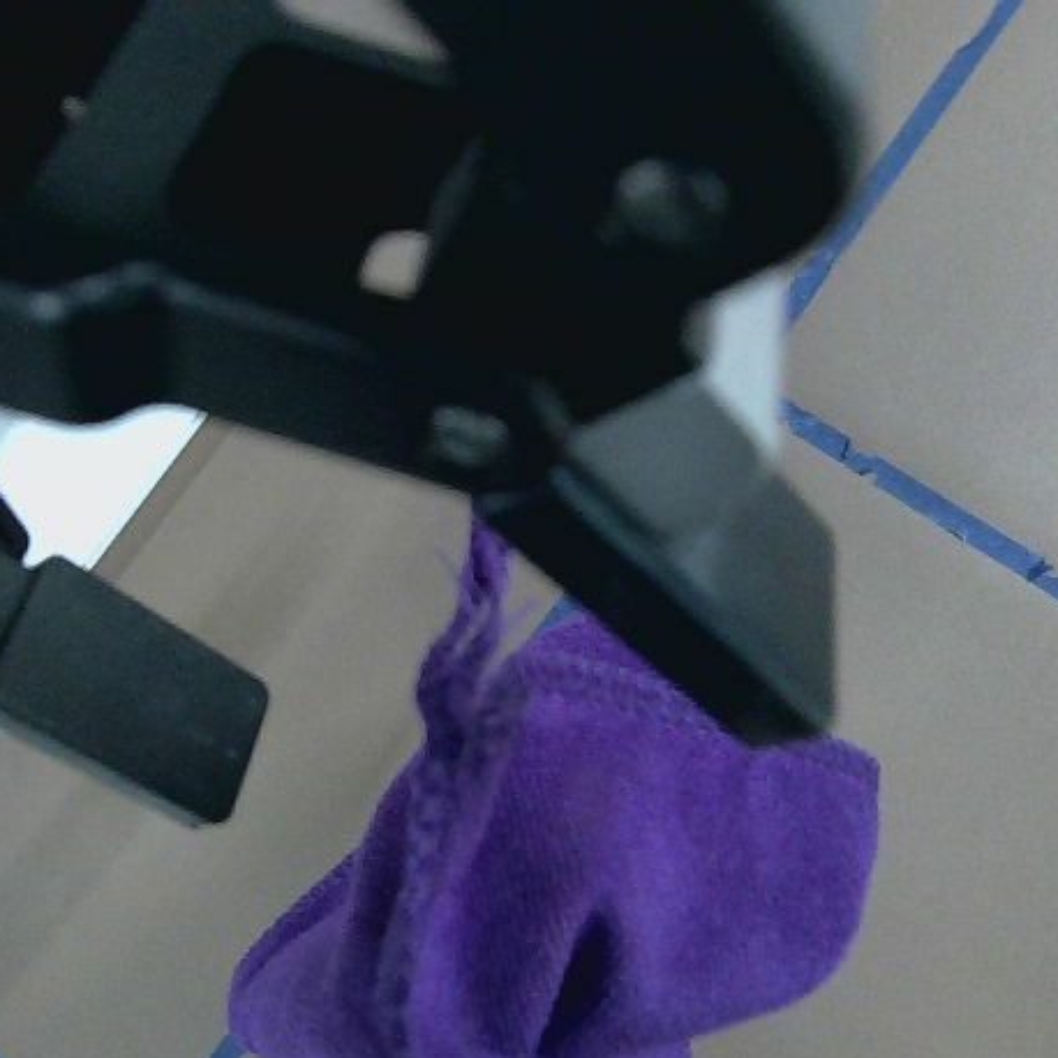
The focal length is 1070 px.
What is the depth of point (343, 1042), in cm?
17.0
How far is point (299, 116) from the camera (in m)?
0.092
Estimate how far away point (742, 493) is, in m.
0.092
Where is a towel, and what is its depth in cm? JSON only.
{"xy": [590, 883], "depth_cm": 16.3}
